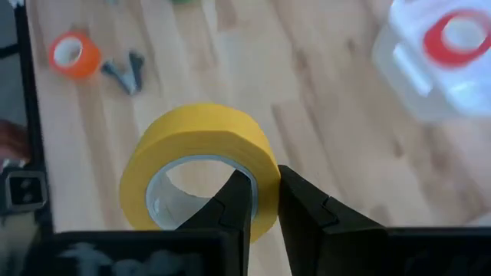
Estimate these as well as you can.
- Should a rope on the red-orange roll located at x=74, y=50 be pulled leftwards to centre it in the frame?
= no
- In top-left-origin pixel coordinates, is the y of the yellow tape roll located at x=203, y=129 minus the y of the red-orange roll located at x=74, y=50 negative or positive?
= positive
- Sweeping your gaze down the frame from its upper edge, which would you notice first, the red-orange roll located at x=74, y=50 or the yellow tape roll located at x=203, y=129?
= the red-orange roll
- Suppose a toy car drives from the red-orange roll located at x=74, y=50 straight to the photo's left side. Does it have to cross the middle of the photo?
= no
